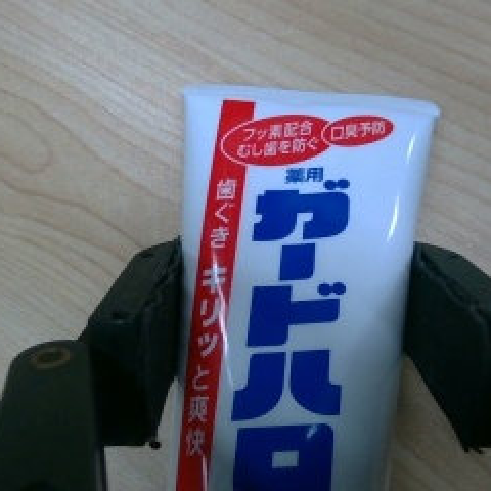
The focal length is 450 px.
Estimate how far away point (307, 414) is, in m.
0.086
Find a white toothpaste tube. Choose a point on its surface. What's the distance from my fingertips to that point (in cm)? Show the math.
Where the fingertips would meet: pixel (292, 271), depth ≈ 11.2 cm
White toothpaste tube: pixel (316, 297), depth ≈ 9.0 cm
Ahead = object depth − fingertip depth = 9.0 − 11.2 = -2.2 cm
Right of the fingertips ≈ 0.3 cm
Down from the fingertips ≈ 0.4 cm
Straight-line distance = √(ahead² + right² + down²) = √((-2.2)² + 0.3² + 0.4²) = 2.3 cm
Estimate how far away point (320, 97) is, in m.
0.108
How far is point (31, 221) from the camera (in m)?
0.116
